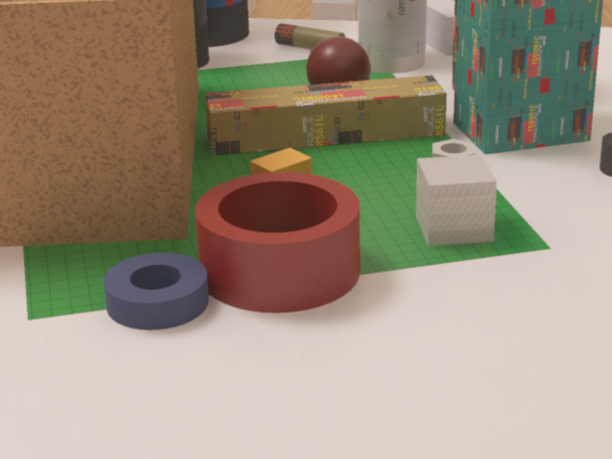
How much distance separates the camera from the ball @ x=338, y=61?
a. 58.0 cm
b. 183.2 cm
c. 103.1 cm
c
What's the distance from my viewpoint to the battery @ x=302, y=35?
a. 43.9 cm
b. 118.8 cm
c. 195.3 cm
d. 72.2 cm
b
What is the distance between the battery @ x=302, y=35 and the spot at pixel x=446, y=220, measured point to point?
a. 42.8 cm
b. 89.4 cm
a
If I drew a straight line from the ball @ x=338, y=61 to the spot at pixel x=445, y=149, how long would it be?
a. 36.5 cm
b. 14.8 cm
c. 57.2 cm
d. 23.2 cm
b
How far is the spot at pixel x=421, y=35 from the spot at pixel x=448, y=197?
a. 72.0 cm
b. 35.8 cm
b
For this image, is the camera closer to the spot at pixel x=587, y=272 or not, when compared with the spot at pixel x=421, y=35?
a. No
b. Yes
b
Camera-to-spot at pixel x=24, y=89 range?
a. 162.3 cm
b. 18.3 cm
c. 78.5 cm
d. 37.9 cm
c
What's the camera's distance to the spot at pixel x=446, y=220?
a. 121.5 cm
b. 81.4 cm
b
